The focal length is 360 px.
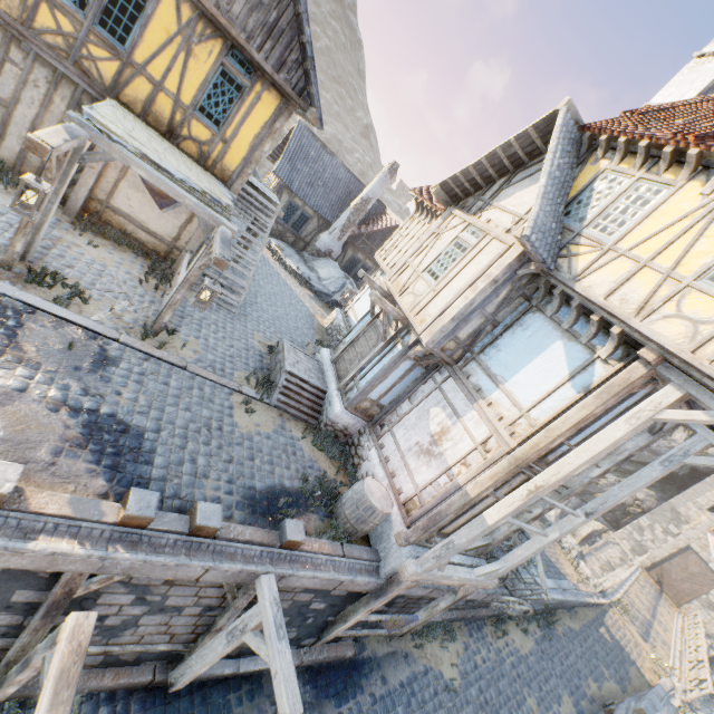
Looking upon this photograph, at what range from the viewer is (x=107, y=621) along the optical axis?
18.2 feet

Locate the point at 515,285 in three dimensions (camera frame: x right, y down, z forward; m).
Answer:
(3.64, -1.65, 8.16)

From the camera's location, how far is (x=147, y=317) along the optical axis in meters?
8.59

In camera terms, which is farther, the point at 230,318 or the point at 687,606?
the point at 687,606

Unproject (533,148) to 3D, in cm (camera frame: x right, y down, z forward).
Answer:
(453, -533, 915)

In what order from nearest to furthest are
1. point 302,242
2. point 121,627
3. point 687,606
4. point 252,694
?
point 121,627 → point 252,694 → point 302,242 → point 687,606

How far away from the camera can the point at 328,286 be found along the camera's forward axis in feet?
67.7

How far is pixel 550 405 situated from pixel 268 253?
1625 centimetres

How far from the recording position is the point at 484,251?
342 inches

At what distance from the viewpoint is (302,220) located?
2211 cm

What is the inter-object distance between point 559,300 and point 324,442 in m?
6.74

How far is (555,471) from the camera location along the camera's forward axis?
6.35 m

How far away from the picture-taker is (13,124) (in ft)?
27.0

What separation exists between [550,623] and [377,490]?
38.8ft

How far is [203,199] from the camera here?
7.95m

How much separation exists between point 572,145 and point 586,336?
15.6 ft

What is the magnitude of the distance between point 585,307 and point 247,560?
316 inches

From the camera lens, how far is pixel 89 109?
665 centimetres

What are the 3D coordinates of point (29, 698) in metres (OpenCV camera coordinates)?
(-5.03, 5.26, 5.49)

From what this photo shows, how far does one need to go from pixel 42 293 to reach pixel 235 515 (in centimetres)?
567

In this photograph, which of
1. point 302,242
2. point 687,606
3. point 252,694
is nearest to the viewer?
point 252,694

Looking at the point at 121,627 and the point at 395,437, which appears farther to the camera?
the point at 395,437

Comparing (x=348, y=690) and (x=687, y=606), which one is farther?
(x=687, y=606)
